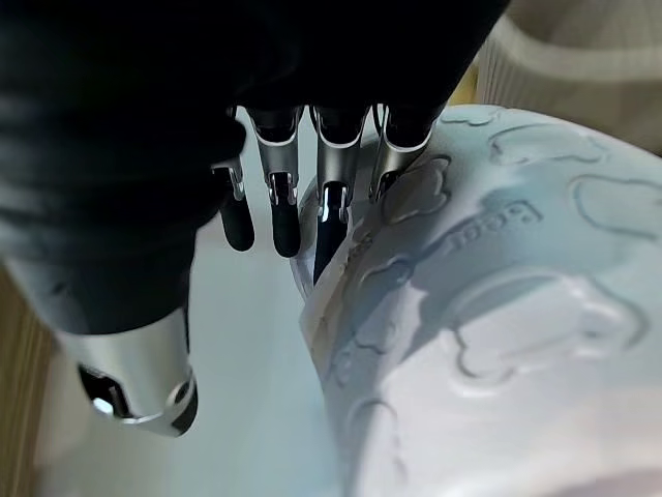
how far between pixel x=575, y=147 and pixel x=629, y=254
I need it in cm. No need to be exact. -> 4cm or so.
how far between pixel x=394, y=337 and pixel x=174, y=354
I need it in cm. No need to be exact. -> 5cm or so.
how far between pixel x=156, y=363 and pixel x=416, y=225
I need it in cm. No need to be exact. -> 8cm or so.
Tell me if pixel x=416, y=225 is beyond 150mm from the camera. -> No.
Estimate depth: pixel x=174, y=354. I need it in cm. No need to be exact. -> Roughly 8cm.
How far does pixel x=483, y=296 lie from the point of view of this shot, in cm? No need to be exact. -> Pixel x=483, y=296 sits about 7cm away.
